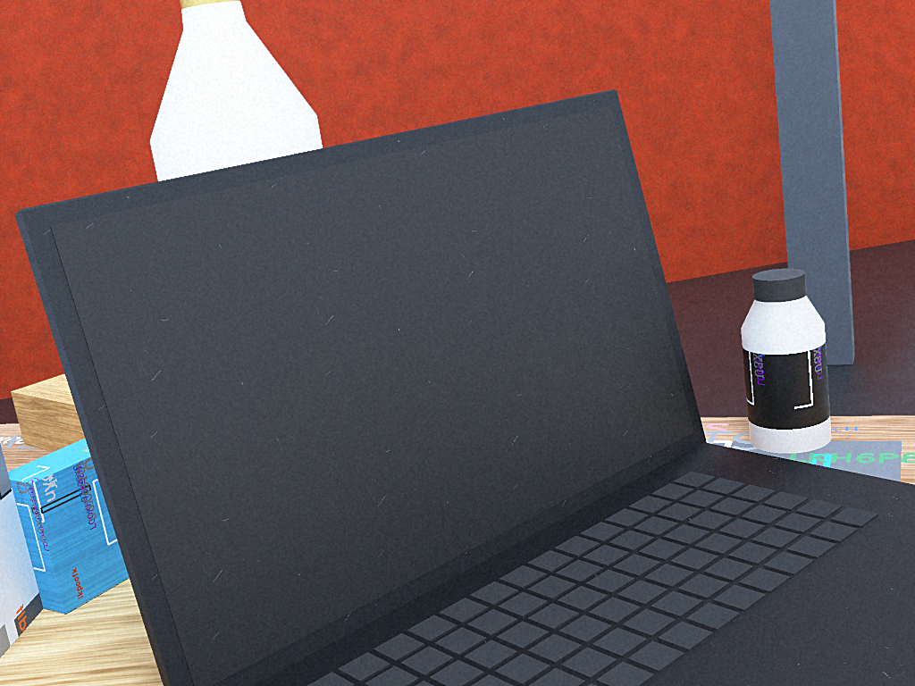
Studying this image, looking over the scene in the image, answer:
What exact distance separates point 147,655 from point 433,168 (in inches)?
10.74

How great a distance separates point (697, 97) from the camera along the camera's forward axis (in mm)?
4183

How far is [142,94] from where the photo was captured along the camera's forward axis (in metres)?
3.886

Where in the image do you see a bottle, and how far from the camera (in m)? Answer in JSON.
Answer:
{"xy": [785, 366], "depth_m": 0.649}

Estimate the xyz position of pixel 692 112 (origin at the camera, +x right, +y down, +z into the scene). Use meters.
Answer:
(0.878, -0.858, 4.194)

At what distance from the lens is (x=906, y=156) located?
436.2 cm

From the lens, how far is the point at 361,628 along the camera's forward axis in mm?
507

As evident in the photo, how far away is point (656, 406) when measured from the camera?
64.3cm

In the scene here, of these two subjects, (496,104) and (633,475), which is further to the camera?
(496,104)

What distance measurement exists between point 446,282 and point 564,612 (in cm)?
16.9

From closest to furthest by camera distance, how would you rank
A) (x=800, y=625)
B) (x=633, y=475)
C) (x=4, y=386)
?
(x=800, y=625) < (x=633, y=475) < (x=4, y=386)

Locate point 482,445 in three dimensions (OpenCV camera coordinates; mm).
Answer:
(13, 51, 561)

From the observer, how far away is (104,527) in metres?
0.609

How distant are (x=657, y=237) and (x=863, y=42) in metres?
1.059

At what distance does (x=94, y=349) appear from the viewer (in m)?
0.443

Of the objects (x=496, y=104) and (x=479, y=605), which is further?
(x=496, y=104)

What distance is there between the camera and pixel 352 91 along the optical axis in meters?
3.991

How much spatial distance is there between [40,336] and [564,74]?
210.9 centimetres
